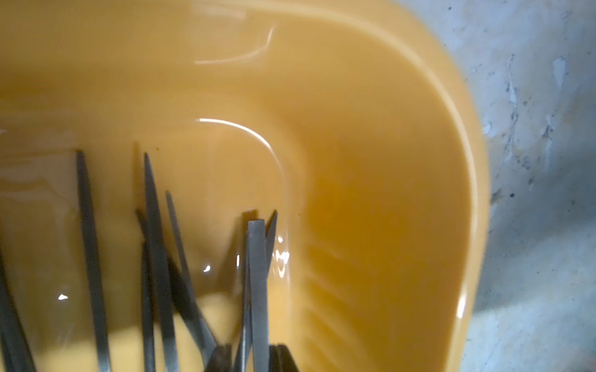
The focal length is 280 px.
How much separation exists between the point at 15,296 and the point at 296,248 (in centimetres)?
10.2

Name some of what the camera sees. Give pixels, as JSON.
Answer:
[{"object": "side wall", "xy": [385, 177]}]

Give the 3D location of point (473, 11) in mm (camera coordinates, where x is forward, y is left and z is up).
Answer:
(151, -82, 78)

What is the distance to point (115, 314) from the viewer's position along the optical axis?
9.2cm

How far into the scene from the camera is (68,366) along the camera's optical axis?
8.7 centimetres

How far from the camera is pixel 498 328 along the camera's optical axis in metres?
0.237

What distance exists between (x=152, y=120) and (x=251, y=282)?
0.069 meters

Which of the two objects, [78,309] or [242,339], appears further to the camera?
[242,339]

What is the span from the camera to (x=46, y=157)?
7.5 centimetres

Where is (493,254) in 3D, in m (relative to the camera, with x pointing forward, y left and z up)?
(0.209, -0.132, -0.045)

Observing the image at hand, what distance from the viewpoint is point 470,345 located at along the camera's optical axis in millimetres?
225

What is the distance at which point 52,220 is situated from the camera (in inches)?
3.08

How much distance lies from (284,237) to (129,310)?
67 mm

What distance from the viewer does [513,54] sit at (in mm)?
172

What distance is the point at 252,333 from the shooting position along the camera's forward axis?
4.39 inches

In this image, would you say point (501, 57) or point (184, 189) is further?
point (501, 57)

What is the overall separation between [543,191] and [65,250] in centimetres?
28.3

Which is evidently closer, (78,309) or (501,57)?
(78,309)
